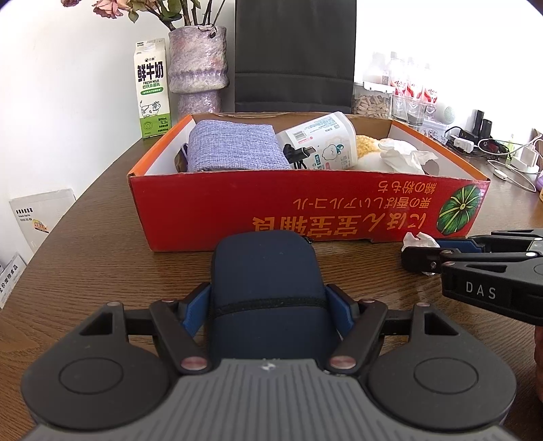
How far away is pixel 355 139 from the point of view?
0.784 ft

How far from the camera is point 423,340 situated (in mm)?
61

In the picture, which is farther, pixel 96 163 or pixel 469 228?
pixel 96 163

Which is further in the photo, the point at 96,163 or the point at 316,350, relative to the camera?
the point at 96,163

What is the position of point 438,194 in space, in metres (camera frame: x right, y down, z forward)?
(0.145, -0.027, 0.181)

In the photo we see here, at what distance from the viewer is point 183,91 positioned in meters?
0.45

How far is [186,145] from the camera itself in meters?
0.29

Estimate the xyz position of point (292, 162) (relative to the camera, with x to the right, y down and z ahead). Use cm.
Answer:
(2.1, -5.7, 22.2)

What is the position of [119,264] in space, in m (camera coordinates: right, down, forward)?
(-0.127, 0.032, 0.187)

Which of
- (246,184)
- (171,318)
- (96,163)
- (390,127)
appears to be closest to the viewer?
(171,318)

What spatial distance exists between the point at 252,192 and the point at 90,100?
68.4cm

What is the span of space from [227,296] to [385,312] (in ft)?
0.26

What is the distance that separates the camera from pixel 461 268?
11.6 cm

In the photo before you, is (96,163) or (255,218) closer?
(255,218)

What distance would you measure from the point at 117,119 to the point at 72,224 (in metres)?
0.48

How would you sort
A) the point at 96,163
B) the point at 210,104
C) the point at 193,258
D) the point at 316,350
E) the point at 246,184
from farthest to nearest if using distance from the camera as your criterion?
1. the point at 96,163
2. the point at 210,104
3. the point at 193,258
4. the point at 246,184
5. the point at 316,350

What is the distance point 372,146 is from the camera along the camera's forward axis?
268 millimetres

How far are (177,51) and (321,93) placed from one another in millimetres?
317

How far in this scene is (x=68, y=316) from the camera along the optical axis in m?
0.14

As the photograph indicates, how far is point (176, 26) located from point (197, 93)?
0.558 feet

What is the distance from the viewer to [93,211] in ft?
0.84

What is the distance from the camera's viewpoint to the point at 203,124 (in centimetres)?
22.5

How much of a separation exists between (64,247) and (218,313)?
205mm
